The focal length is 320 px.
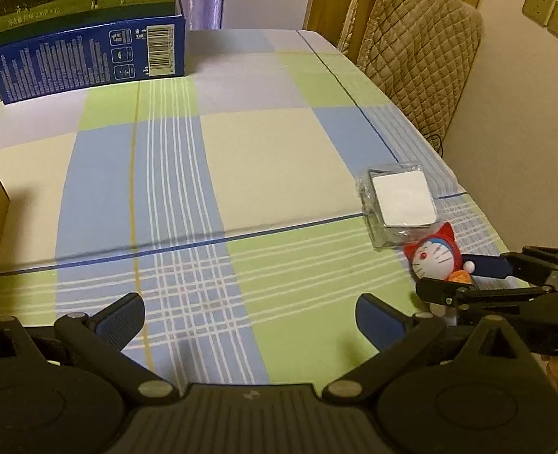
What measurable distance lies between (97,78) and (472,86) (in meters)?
0.90

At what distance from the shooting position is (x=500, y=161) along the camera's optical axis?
71.7 cm

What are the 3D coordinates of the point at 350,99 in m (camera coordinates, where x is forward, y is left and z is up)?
(0.433, -0.105, 0.181)

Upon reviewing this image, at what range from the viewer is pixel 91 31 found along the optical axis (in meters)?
0.29

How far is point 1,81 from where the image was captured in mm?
282

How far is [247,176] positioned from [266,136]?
6.8cm

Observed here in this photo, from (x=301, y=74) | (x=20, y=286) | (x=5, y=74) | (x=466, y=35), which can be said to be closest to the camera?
(x=20, y=286)

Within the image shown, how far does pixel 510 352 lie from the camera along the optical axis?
6.8 cm

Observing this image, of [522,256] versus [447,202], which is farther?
[447,202]

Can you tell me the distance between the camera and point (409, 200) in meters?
0.28

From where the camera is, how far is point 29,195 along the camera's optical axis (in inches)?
9.60

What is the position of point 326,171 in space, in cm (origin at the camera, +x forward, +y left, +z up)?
(33.2, -5.0, 5.7)

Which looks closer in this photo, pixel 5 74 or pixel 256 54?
pixel 5 74

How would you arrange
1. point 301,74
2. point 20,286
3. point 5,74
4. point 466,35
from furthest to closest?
1. point 466,35
2. point 301,74
3. point 5,74
4. point 20,286

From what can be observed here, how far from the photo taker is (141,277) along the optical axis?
22.7cm

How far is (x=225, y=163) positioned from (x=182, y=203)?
65mm

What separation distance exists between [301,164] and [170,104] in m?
0.17

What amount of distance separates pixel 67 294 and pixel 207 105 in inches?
10.55

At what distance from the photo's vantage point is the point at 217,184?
295 millimetres

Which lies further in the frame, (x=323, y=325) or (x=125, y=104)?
(x=125, y=104)

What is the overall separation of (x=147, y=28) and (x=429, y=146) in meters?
0.40

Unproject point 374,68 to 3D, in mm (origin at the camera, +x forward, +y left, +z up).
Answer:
(620, -213, 337)

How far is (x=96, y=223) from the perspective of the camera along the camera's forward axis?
245mm
